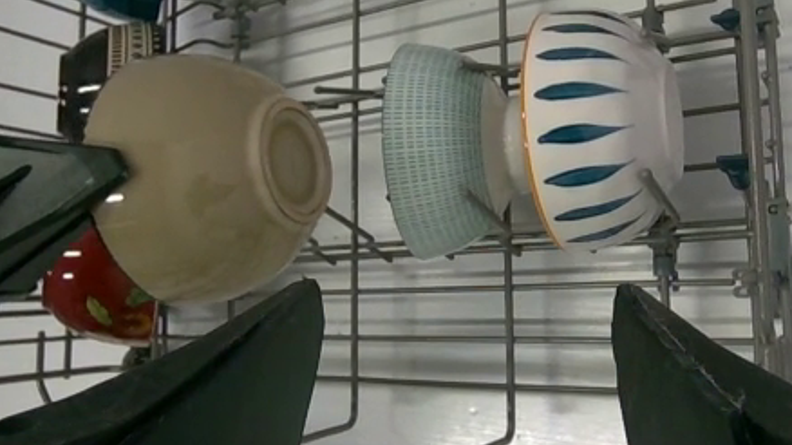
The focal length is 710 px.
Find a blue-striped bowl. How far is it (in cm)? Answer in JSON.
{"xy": [601, 87], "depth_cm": 27.7}
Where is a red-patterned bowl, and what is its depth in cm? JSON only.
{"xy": [89, 293], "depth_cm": 43.6}
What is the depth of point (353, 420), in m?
0.47
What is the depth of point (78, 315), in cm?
44.3
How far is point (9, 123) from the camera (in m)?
0.71
